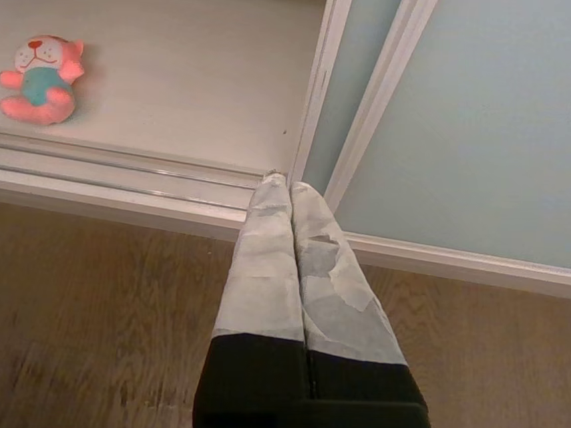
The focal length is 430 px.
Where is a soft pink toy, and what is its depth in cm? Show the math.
Pixel: (47, 62)
Edges: (33, 123), (48, 35)
Size in pixels = √((48 − 33)² + (123 − 35)²) = 89 px
True size ≈ 15.3 cm
Depth = focal length × true size / size in pixels = 430 × 15.3 / 89 = 73.9 cm
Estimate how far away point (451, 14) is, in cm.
32.3
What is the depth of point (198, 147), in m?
0.72
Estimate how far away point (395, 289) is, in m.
0.72
